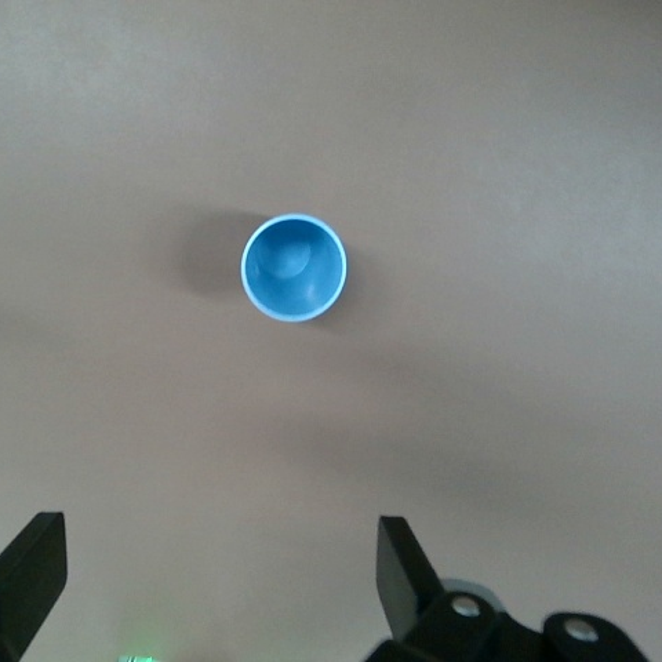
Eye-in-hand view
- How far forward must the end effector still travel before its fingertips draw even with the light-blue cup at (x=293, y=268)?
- Still 34.3 centimetres.
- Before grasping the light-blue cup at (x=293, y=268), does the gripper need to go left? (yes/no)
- No.
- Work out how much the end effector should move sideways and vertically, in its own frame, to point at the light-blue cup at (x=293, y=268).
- Go 4.3 centimetres right and 8.1 centimetres up.
